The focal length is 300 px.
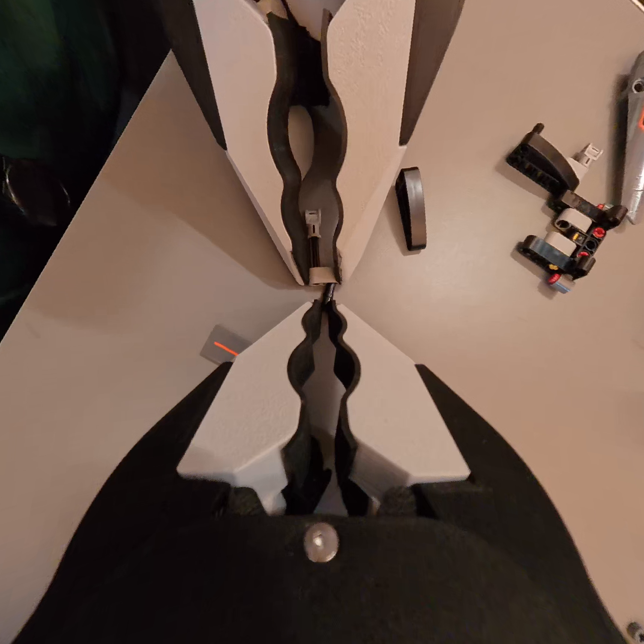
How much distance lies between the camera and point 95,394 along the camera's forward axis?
14.6 cm

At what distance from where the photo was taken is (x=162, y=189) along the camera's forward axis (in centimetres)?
16.2

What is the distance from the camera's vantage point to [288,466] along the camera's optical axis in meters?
0.069

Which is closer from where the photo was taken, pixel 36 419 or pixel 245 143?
pixel 245 143

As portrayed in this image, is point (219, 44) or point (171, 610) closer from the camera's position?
point (171, 610)

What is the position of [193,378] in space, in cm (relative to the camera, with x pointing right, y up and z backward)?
(-6.4, -2.8, -14.9)

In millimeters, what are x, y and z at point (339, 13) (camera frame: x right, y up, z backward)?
(5, 88, -90)

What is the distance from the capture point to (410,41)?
90mm

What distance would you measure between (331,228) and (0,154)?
0.493 feet

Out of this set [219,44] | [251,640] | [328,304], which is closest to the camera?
[251,640]

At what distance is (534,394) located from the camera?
153mm

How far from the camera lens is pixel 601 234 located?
156mm

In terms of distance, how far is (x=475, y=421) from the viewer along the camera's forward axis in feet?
0.244

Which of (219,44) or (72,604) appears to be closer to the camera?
(72,604)

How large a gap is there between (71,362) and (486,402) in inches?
8.18

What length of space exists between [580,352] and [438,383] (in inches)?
4.91

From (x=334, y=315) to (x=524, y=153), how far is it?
5.42 inches

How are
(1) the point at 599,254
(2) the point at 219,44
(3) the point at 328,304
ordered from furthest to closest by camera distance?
(1) the point at 599,254, (3) the point at 328,304, (2) the point at 219,44

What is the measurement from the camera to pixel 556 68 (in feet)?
0.588

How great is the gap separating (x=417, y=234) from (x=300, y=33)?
93 mm

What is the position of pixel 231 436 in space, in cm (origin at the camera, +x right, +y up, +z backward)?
(-2.1, -2.7, -7.0)

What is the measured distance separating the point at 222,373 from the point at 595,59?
0.882 feet

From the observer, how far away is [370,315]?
15.7 cm
